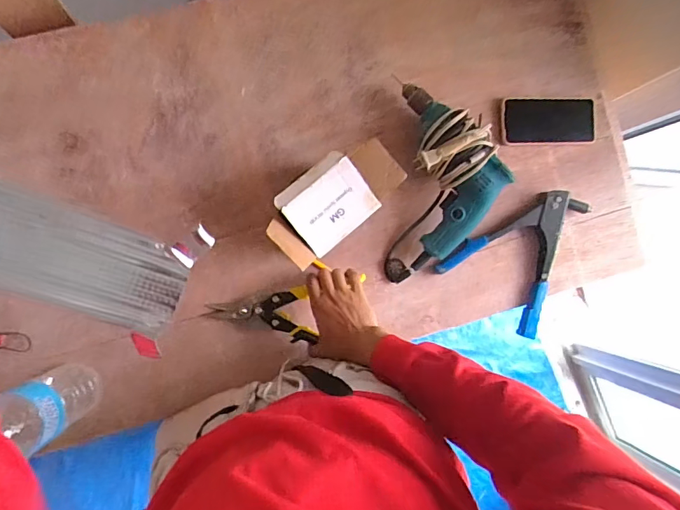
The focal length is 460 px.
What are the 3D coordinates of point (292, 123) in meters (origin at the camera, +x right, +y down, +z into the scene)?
(-0.075, -0.209, 0.738)

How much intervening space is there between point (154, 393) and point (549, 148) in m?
0.748

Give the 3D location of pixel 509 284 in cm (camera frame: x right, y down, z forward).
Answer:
(28.4, 4.9, 77.6)

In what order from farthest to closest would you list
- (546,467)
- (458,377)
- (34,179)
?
(34,179)
(458,377)
(546,467)

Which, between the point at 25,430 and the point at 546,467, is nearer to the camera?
the point at 546,467

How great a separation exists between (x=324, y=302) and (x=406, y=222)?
19.9 centimetres

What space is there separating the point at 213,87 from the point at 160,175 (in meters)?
0.159

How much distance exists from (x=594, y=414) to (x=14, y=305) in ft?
5.727

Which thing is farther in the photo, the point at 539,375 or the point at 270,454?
the point at 539,375

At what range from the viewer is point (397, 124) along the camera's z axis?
73.8 cm

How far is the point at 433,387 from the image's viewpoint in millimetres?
494

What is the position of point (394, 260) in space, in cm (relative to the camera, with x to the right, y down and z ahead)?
(8.7, 0.9, 74.9)

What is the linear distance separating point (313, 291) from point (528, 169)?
0.409 meters

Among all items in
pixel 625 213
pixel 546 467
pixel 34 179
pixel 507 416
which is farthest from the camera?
pixel 625 213

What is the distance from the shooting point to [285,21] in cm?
74.3

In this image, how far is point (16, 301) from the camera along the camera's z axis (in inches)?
26.77

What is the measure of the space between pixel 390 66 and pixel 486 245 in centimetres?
33.2

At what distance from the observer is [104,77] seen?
2.316 ft

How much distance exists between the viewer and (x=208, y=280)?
721mm

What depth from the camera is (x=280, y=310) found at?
706 mm

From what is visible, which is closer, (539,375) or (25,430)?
(25,430)

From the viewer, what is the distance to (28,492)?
0.284 m

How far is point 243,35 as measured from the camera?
2.391ft
